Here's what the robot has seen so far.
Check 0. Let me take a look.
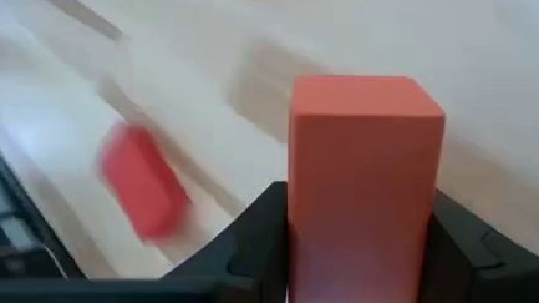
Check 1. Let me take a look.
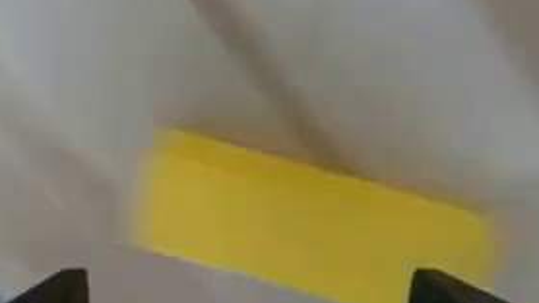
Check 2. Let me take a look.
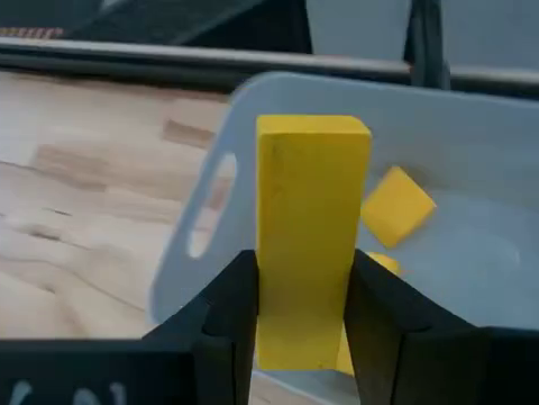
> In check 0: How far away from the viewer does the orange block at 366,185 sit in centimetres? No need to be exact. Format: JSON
{"answer_cm": 7}
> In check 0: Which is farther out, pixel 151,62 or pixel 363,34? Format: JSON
{"answer": "pixel 151,62"}
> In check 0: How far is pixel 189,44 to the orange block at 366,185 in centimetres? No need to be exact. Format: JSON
{"answer_cm": 15}
